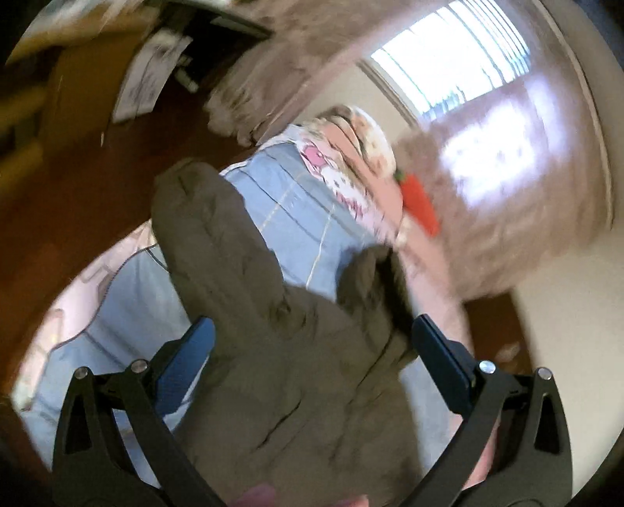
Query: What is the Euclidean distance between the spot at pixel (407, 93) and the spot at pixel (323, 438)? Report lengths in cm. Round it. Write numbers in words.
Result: One hundred seventy-six centimetres.
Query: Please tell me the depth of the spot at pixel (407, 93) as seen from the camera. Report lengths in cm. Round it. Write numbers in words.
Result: One hundred twenty-six centimetres.
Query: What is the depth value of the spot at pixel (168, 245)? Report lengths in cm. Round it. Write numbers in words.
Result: Thirty-two centimetres.
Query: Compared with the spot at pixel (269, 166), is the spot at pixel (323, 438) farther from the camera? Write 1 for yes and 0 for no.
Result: 0
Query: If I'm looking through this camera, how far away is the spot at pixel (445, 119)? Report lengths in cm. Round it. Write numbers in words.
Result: One hundred fifteen centimetres.
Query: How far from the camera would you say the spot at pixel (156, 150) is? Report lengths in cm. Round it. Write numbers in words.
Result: Ninety-five centimetres.
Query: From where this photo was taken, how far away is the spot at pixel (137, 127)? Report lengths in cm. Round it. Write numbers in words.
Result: Eighty-eight centimetres.
